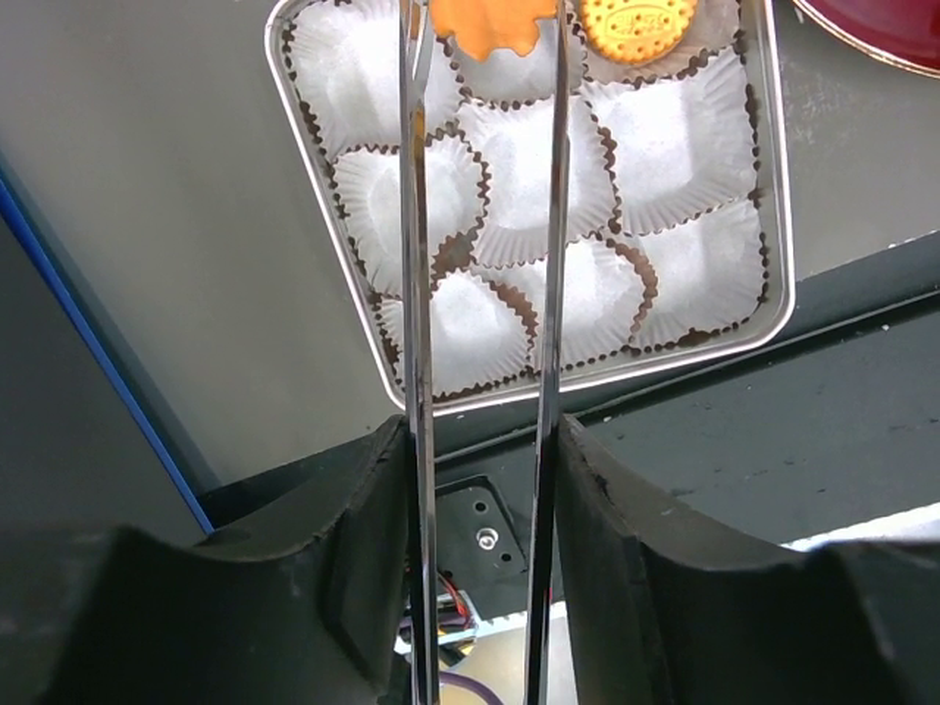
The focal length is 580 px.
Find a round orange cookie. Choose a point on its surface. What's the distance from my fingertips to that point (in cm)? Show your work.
Where the fingertips would meet: pixel (481, 427), depth ≈ 14.9 cm
Round orange cookie: pixel (641, 21), depth ≈ 23.7 cm
Forward = object depth - fingertip depth = 23.7 - 14.9 = 8.8 cm
Right of the fingertips ≈ 6.7 cm
Down from the fingertips ≈ -15.8 cm
Total distance = sqrt(forward^2 + right^2 + down^2) = sqrt(8.8^2 + 6.7^2 + (-15.8)^2) = 19.3 cm
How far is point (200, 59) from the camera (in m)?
0.27
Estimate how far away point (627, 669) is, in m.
0.07
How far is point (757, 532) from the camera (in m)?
0.34
